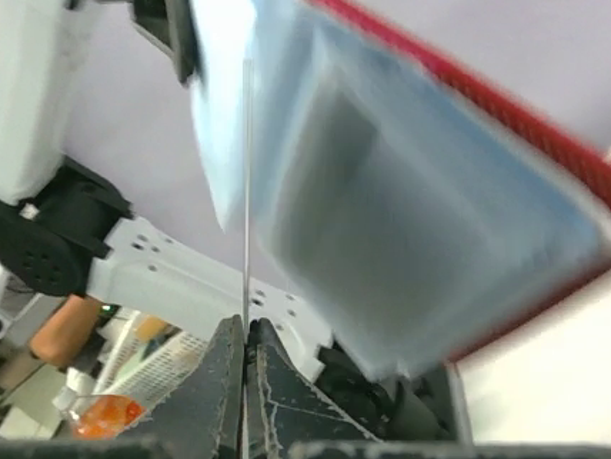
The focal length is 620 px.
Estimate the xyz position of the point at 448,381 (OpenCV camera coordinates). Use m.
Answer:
(0.134, 0.143, 0.588)

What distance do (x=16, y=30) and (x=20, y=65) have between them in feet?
0.075

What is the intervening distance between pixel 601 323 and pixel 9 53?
48.8 cm

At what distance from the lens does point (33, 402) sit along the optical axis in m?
4.302

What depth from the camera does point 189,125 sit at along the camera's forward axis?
75.0 centimetres

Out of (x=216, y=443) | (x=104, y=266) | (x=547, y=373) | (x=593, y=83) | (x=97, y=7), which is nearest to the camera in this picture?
(x=216, y=443)

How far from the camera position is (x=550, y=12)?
0.664 meters

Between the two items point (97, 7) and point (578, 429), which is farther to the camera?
point (578, 429)

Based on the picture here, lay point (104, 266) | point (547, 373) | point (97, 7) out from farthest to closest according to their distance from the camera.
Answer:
1. point (547, 373)
2. point (104, 266)
3. point (97, 7)

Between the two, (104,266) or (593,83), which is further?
(593,83)

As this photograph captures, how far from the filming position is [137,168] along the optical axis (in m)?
0.792

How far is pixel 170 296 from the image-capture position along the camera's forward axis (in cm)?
47.1

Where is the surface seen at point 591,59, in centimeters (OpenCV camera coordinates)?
(29.9, -17.8, 68.4)

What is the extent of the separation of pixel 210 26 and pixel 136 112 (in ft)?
2.005

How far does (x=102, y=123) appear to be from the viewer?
30.01 inches

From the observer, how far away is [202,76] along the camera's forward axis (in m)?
0.190

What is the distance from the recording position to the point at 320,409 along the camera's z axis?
89 millimetres

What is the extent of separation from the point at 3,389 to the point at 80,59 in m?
4.591

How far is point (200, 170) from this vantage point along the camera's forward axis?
0.780m

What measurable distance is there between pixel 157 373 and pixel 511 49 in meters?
0.695

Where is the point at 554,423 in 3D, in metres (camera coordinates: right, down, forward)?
(0.190, 0.150, 0.482)

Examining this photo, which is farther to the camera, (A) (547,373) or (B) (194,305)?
(A) (547,373)

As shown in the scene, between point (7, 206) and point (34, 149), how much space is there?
5.2 centimetres
